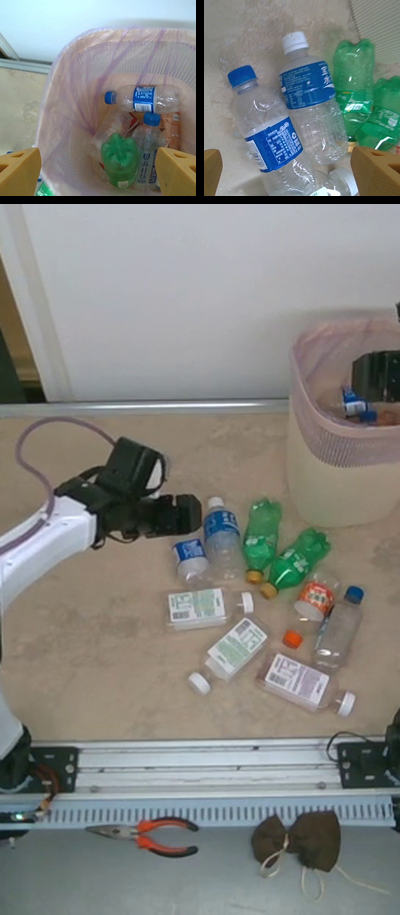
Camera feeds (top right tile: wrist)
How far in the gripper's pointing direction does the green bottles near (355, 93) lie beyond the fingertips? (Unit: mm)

126

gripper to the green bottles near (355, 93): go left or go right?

right

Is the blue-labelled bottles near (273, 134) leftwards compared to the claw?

yes

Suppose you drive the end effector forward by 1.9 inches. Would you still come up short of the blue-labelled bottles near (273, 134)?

yes

